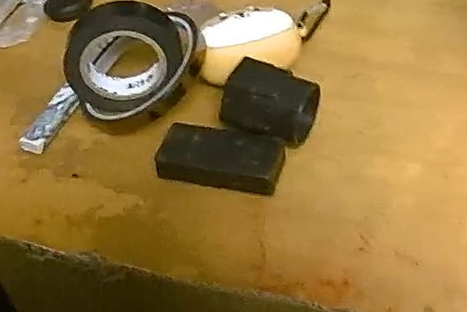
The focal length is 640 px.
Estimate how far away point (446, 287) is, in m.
0.31
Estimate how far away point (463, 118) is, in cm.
38.6
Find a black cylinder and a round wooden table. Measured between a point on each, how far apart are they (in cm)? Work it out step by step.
Black cylinder: pixel (270, 101), depth ≈ 34.9 cm
Round wooden table: pixel (458, 222), depth ≈ 33.6 cm
Difference across the image ≈ 12.2 cm
Depth difference = 34.9 − 33.6 = 1.3 cm
Straight-line distance = √(difference across the image² + depth difference²) = √(12.2² + 1.3²) = 12.3 cm
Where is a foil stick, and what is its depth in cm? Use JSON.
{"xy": [48, 120], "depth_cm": 38.3}
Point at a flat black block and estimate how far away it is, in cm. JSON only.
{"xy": [222, 158], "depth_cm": 34.9}
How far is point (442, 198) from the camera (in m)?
0.35
